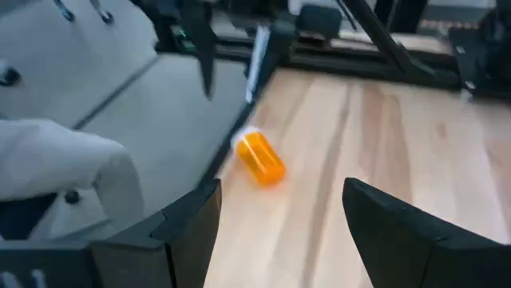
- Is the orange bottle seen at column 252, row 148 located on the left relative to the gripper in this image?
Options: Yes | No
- Yes
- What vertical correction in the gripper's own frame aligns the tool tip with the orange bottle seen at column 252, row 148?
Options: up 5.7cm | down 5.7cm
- down 5.7cm
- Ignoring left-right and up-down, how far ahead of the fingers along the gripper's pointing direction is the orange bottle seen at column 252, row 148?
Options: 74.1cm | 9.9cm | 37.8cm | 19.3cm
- 19.3cm
